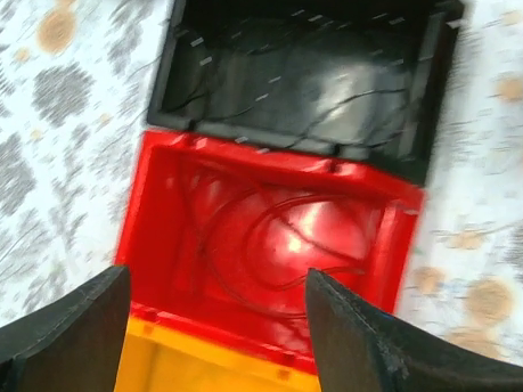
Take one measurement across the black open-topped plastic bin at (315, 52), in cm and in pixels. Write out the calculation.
True size: about 17.6 cm
Opposite edges: (172, 15), (446, 76)
Apparent size = sqrt((446 - 172)^2 + (76 - 15)^2) = 281 px
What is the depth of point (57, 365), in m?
0.09
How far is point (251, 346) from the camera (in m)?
0.26
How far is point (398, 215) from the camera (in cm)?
27.3
